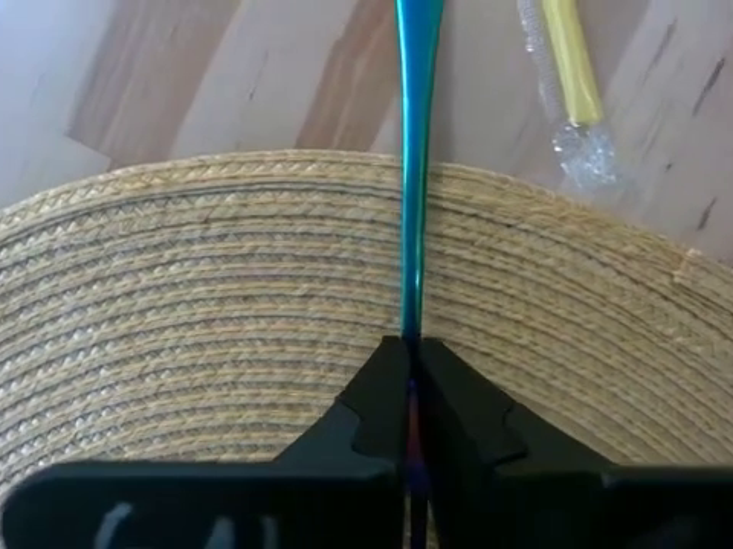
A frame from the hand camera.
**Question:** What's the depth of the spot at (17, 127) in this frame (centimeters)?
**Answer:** 9.7 centimeters.

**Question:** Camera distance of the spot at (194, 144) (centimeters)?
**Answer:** 9.4 centimeters.

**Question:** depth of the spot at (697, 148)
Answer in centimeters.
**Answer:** 8.7 centimeters.

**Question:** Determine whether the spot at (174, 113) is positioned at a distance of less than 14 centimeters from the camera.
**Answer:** Yes.

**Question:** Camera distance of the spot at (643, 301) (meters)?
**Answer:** 0.088 meters.

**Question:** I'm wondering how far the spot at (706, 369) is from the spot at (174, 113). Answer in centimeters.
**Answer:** 10.9 centimeters.

